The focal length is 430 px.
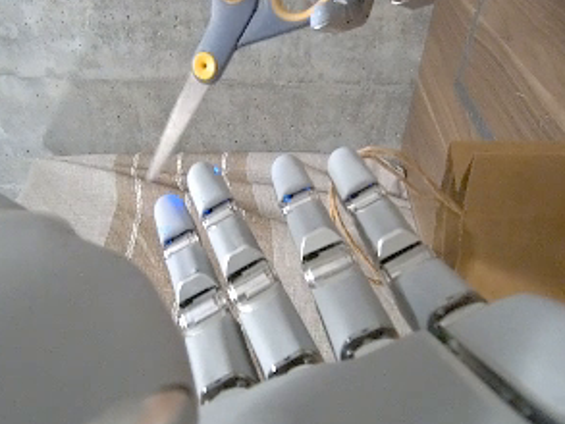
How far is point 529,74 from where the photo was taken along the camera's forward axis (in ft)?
1.623

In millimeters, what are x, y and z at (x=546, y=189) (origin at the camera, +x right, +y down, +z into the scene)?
(139, -9, 246)

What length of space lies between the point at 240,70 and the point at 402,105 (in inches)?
13.97

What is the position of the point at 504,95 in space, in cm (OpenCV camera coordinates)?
(25.7, -12.3, 54.8)

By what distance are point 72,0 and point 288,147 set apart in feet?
1.738

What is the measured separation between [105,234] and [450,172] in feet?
2.340

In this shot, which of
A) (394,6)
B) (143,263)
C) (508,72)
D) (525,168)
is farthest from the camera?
(394,6)

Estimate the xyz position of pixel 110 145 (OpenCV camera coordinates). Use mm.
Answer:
(-429, -149, 1047)

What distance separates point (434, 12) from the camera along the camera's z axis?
85.4cm

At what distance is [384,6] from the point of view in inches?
34.50

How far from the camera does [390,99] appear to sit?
38.21 inches

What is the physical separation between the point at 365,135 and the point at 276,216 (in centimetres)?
29.6

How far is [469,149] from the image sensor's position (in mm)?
250

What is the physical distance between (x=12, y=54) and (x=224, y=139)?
496mm

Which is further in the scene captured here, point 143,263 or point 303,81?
point 303,81

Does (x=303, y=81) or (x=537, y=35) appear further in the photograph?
(x=303, y=81)

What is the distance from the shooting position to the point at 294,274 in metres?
0.733

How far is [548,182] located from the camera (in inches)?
9.62

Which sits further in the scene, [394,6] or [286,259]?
[394,6]

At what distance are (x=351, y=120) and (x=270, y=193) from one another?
0.243 metres

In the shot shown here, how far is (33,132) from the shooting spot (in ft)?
3.390

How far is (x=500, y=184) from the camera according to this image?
24.5 cm

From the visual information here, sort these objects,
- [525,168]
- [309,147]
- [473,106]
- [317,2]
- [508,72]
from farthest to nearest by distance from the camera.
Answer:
[309,147]
[473,106]
[508,72]
[317,2]
[525,168]
